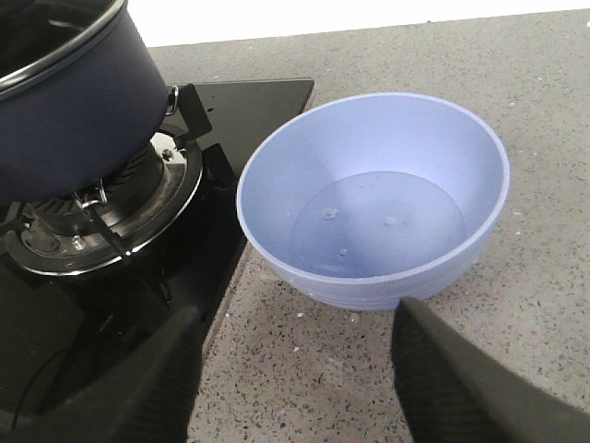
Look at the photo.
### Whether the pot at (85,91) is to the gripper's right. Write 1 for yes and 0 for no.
0

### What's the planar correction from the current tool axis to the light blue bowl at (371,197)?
Right: 5.3 cm, then down: 3.0 cm.

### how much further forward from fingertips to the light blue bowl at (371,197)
~19.8 cm.

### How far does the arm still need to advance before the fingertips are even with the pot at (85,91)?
~19.1 cm.

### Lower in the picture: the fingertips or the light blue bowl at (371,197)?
The fingertips.

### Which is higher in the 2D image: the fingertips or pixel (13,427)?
The fingertips.

